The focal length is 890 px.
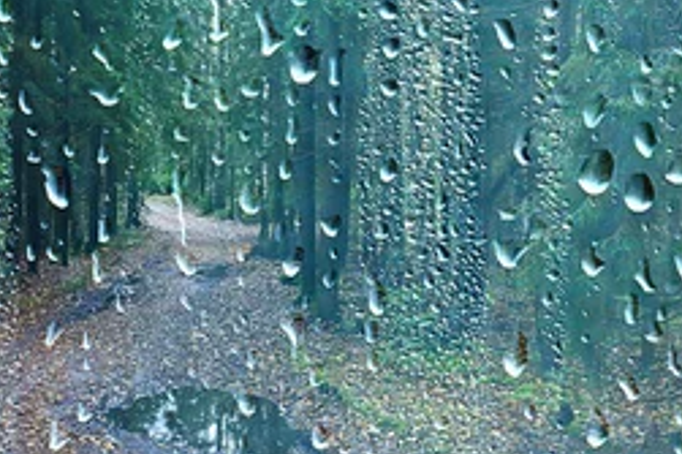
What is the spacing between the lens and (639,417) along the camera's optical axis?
16.2ft

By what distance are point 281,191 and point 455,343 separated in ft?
10.8

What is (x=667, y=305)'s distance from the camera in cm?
456

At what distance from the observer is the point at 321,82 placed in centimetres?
710

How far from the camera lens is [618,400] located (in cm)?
505

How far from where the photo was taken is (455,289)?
225 inches

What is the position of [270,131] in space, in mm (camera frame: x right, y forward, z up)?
(-567, 6917, 750)

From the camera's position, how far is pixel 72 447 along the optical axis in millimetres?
4505

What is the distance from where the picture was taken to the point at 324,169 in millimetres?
7565

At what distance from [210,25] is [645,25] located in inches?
98.9

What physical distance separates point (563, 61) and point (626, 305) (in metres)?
1.31

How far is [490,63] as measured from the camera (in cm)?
540

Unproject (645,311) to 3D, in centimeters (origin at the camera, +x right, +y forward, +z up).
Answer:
(131, 419, -35)

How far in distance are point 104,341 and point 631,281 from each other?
3706 mm

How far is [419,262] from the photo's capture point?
6.73m

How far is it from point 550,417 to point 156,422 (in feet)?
7.32

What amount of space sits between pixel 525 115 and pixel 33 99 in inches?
139

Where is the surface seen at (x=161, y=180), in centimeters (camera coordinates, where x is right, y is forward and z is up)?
(-155, 752, 40)
